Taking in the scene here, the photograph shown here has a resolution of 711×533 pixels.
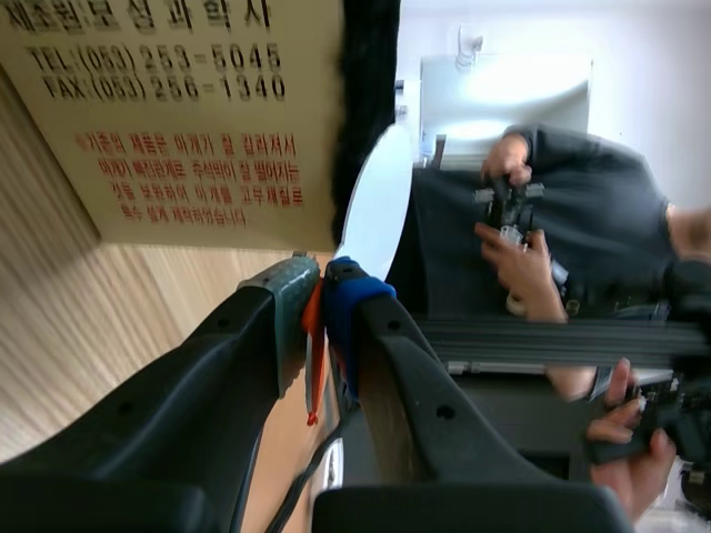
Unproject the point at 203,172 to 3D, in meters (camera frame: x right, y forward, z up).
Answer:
(-0.051, 0.140, 0.030)

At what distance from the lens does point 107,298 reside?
0.569ft

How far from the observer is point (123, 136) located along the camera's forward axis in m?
0.13

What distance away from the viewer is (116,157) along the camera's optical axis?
0.14 meters

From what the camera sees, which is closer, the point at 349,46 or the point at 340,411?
the point at 349,46

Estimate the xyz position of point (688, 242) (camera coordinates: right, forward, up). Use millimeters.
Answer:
(672, 886, 44)

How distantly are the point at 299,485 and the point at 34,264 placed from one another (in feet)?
1.29

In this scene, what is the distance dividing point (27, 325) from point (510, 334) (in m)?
0.72

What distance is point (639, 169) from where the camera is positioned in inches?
35.73

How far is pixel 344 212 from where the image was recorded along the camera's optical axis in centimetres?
14.4

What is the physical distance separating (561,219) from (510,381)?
35.0 centimetres

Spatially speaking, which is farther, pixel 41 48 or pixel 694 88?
pixel 694 88

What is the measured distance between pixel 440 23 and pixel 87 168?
8.338ft

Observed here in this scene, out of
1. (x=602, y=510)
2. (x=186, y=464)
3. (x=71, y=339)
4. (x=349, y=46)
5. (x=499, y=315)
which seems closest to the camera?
(x=602, y=510)

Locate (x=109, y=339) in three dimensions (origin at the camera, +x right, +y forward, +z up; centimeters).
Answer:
(-10.3, 17.6, -3.1)

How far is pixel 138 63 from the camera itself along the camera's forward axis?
0.386 ft

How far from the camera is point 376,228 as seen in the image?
6.17 inches

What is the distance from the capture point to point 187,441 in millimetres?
63

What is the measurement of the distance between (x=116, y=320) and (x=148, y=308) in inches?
0.90

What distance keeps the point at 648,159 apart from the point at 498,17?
1.08m

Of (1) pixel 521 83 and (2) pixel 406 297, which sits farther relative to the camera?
(1) pixel 521 83

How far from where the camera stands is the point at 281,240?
157 mm

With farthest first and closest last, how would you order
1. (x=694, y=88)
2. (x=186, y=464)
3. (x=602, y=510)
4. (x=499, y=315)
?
(x=694, y=88)
(x=499, y=315)
(x=186, y=464)
(x=602, y=510)
